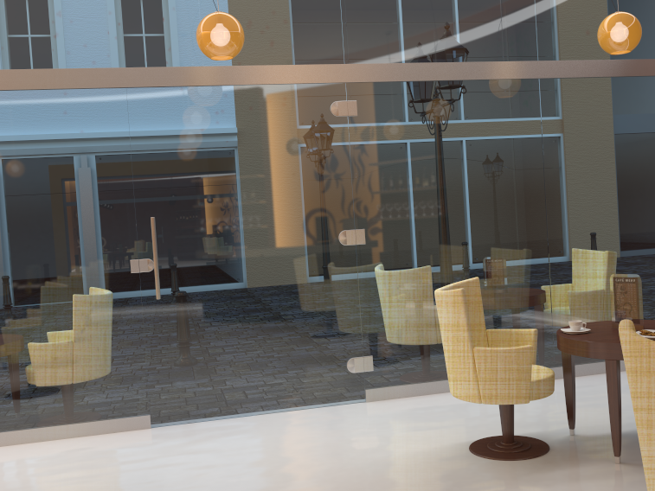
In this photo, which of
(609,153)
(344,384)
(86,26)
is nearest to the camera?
(86,26)

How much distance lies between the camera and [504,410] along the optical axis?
4.58 m

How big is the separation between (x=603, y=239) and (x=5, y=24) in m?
4.92

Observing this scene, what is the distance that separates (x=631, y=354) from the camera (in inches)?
103

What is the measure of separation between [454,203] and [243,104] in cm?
184

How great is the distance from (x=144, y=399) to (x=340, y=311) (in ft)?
5.25

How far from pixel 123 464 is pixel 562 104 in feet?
14.3

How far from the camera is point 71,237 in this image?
5.54 metres

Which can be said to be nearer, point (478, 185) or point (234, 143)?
point (234, 143)

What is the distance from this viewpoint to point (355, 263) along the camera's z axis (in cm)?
598

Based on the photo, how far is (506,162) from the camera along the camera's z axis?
622 cm

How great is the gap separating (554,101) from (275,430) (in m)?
3.47

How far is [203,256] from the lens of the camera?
574cm

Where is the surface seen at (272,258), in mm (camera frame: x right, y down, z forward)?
(-420, 95, 5843)

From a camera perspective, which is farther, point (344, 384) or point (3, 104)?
point (344, 384)

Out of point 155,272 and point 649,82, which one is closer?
point 155,272

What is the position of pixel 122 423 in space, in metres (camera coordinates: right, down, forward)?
(-1.49, 1.30, 5.63)

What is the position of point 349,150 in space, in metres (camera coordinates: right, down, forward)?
(0.17, -0.74, 5.95)

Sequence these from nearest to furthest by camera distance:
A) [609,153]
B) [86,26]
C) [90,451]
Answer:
[90,451], [86,26], [609,153]

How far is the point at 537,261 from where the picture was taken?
630 centimetres

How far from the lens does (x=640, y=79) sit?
21.2ft

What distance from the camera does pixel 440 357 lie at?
6141 mm

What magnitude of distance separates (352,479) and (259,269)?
2024mm
